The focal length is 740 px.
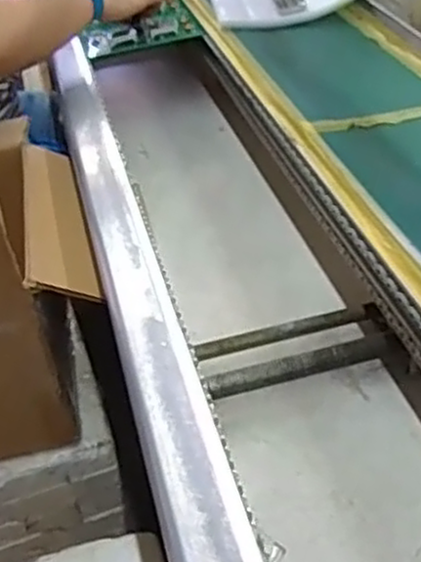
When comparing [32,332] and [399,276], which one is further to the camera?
[32,332]

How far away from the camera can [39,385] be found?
710mm

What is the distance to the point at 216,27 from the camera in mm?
1044

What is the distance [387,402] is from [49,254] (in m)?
0.33

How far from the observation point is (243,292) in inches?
29.88

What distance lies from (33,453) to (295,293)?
1.044 ft

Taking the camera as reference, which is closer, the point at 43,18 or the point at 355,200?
the point at 355,200

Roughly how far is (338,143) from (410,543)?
15.59 inches

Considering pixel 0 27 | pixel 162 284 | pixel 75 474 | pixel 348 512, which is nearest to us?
pixel 348 512

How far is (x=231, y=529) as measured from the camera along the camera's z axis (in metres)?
0.40

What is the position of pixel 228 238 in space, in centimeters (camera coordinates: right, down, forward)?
(2.0, -4.7, 84.7)

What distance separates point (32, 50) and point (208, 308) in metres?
0.44

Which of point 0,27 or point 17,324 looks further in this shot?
point 0,27

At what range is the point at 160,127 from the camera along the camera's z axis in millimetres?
1087

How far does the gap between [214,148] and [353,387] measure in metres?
0.50

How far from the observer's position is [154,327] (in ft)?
1.81

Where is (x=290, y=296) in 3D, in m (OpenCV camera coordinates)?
(0.080, 0.017, 0.746)

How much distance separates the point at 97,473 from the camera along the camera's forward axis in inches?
31.32

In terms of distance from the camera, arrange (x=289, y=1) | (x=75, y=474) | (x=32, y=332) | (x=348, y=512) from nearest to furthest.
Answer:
(x=348, y=512) < (x=32, y=332) < (x=75, y=474) < (x=289, y=1)

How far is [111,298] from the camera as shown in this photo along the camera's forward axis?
23.43 inches

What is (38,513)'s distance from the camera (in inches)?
31.56

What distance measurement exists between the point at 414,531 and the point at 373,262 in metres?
0.21

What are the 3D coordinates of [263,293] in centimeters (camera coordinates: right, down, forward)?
(5.4, 1.4, 75.7)
